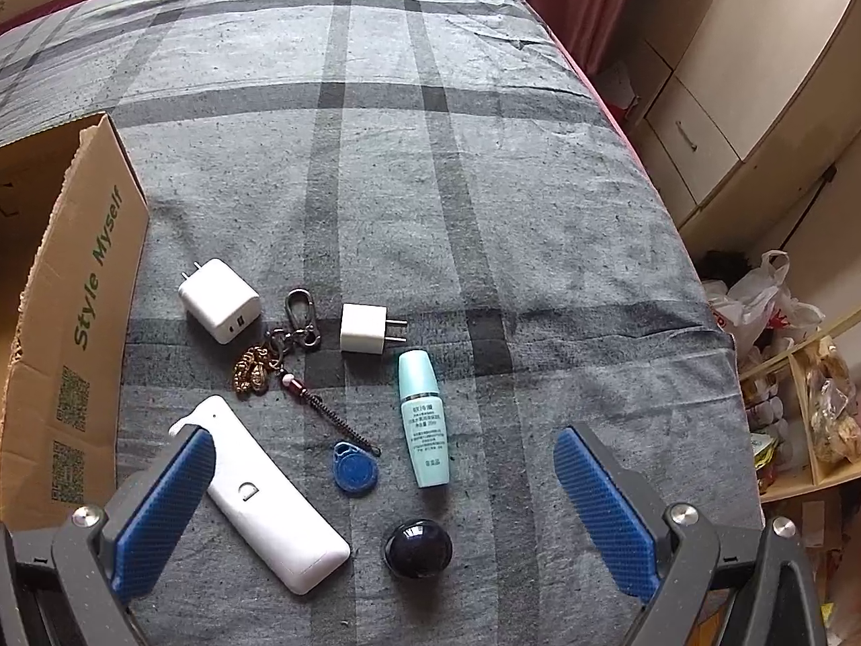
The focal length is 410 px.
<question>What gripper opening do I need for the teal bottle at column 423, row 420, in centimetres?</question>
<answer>2.6 centimetres</answer>
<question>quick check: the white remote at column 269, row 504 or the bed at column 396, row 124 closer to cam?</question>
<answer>The white remote</answer>
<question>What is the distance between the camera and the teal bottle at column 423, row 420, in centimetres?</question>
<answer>24.2 centimetres</answer>
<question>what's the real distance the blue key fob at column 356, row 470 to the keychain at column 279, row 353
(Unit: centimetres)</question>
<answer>9.8 centimetres</answer>
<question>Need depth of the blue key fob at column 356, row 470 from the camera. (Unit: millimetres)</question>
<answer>239 millimetres</answer>
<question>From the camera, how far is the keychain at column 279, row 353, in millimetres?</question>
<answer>280 millimetres</answer>
